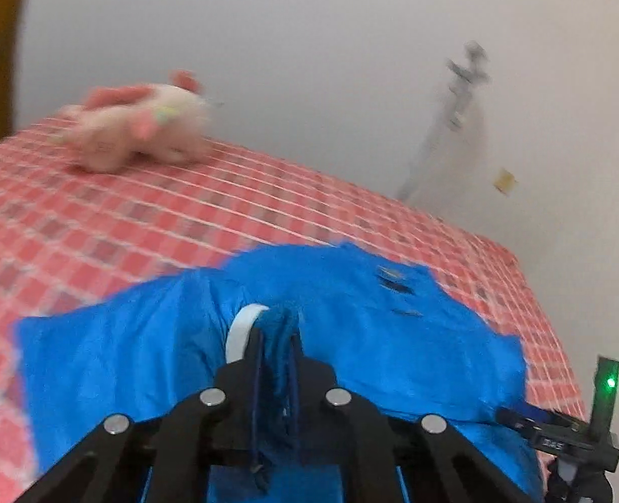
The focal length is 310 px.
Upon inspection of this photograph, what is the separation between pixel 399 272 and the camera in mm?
516

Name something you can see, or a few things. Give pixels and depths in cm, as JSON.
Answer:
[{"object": "plush toy", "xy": [142, 122], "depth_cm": 43.4}]

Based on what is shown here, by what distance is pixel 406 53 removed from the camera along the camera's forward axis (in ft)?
2.922

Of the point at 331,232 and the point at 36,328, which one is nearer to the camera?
the point at 36,328

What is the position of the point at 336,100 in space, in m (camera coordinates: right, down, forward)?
(0.107, -0.538, 1.012)

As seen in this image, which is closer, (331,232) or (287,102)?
(331,232)

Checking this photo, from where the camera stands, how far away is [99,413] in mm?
178

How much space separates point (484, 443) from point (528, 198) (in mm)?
1322

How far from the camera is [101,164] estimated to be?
42.9 centimetres

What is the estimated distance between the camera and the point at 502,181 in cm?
116.1

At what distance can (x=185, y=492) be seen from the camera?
4.2cm

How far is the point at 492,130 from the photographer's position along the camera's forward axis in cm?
103.3

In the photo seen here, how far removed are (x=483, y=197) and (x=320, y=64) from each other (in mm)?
876

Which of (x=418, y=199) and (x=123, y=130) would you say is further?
(x=418, y=199)

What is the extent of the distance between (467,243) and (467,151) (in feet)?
1.698

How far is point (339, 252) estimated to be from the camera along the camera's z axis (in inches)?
18.43

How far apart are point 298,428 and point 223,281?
0.910 ft

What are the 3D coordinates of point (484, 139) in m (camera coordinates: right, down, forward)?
(0.724, -0.454, 1.062)
